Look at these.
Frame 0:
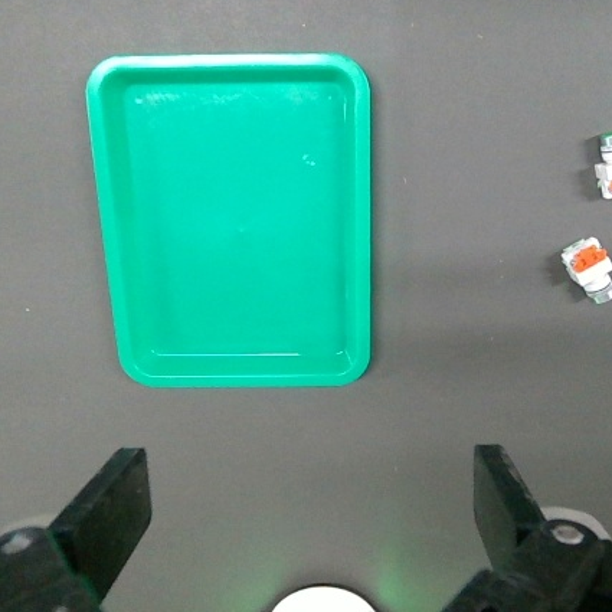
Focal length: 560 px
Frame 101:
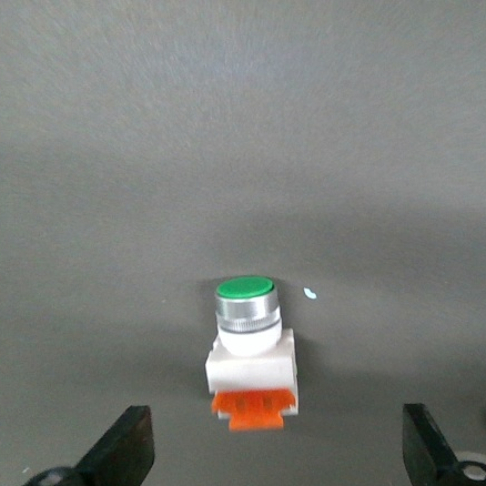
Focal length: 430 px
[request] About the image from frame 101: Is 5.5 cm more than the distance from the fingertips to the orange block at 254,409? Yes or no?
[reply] Yes
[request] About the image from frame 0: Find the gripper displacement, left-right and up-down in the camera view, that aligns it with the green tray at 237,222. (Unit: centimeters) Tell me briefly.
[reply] Roughly 10.4 cm to the left and 7.7 cm up.
